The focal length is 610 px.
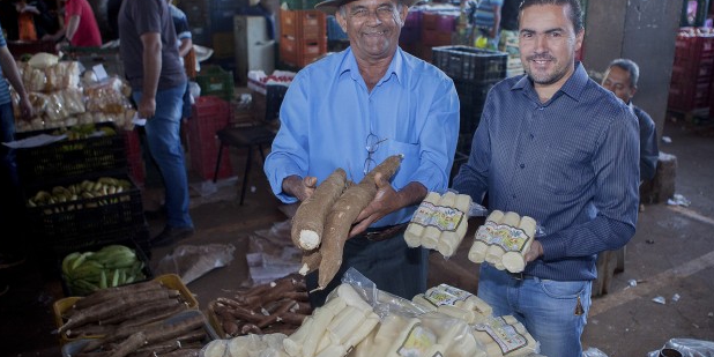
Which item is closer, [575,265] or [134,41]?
[575,265]

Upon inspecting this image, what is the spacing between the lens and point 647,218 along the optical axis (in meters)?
6.59

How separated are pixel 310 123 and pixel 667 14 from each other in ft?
18.8

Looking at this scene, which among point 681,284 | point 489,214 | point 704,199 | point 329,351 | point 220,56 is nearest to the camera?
point 329,351

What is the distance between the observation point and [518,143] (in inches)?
107

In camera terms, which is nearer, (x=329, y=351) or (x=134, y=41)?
(x=329, y=351)

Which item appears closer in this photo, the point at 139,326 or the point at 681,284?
the point at 139,326

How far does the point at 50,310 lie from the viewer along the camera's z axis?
504 cm

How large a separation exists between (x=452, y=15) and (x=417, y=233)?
11.8 m

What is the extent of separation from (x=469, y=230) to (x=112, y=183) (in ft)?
11.5

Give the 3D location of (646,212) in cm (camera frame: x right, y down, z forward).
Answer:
(331, 38, 676)

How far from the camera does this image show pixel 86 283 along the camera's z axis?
4.72 meters

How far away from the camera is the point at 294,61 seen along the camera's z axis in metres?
11.5

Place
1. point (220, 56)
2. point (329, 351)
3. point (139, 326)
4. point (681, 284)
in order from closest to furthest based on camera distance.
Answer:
1. point (329, 351)
2. point (139, 326)
3. point (681, 284)
4. point (220, 56)

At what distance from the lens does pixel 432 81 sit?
3075mm

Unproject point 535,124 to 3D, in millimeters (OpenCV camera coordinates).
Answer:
(793, -242, 2668)

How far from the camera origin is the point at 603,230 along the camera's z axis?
252 centimetres

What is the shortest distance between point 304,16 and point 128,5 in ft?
18.7

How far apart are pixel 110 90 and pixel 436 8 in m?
11.5

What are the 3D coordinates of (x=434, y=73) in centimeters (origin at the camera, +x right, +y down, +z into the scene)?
(40, -54, 311)

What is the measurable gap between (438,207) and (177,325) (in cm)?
192

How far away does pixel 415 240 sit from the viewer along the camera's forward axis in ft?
7.79

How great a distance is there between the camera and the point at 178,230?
6306 mm
